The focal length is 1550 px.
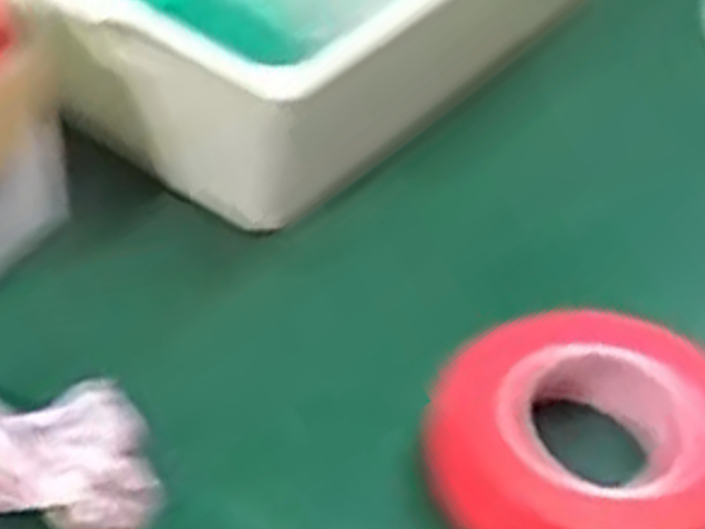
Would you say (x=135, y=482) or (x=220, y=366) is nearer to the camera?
(x=135, y=482)

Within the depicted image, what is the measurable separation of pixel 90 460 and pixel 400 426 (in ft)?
0.493

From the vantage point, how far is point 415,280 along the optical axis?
75.7cm

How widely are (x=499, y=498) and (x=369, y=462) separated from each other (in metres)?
0.083

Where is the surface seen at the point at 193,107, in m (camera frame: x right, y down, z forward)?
(-0.079, -0.078, 0.769)

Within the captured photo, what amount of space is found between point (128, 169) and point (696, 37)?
36.5 centimetres

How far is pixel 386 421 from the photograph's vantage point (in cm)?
71.9

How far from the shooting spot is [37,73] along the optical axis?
72.0 cm

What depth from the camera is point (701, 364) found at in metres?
0.686

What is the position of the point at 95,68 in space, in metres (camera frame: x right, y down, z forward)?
(-0.132, -0.101, 0.792)

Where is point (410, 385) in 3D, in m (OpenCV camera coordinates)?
(0.026, 0.056, 0.722)

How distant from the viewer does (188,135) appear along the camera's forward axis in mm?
780

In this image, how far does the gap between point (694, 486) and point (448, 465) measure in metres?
0.100

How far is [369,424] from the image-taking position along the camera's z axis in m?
0.719

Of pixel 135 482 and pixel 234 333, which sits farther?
pixel 234 333

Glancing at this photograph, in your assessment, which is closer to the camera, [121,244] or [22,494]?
[22,494]

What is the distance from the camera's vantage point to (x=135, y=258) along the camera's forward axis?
760 mm

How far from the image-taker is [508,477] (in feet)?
2.138

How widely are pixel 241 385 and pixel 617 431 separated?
0.569 feet

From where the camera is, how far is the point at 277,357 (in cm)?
73.5

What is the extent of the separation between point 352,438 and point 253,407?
0.156 feet
